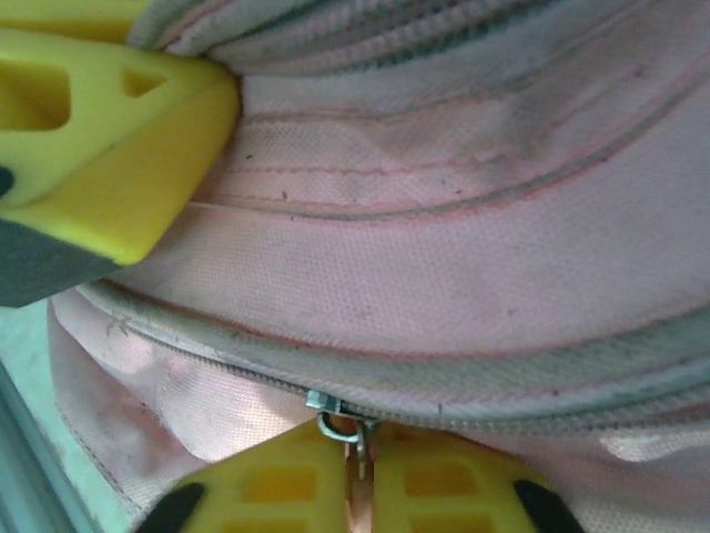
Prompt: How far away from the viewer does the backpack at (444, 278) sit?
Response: approximately 2.3 in

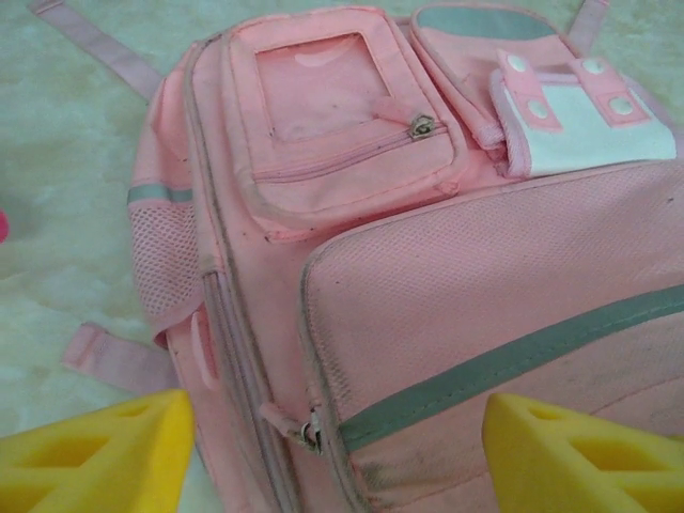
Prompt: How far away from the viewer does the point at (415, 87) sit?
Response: approximately 9.3 in

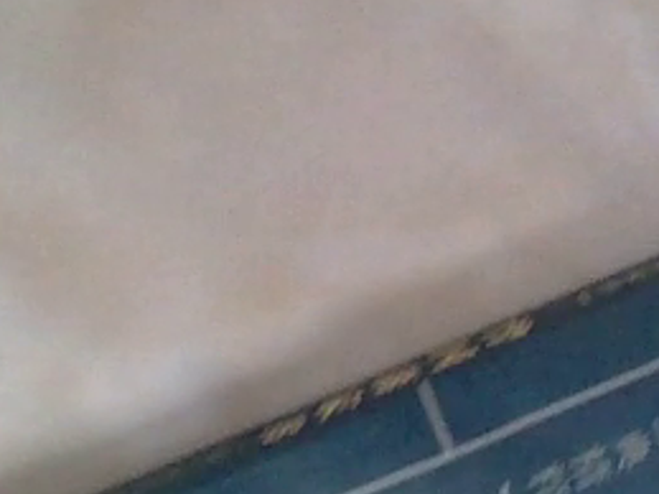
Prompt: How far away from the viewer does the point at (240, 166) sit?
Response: approximately 4.5 in

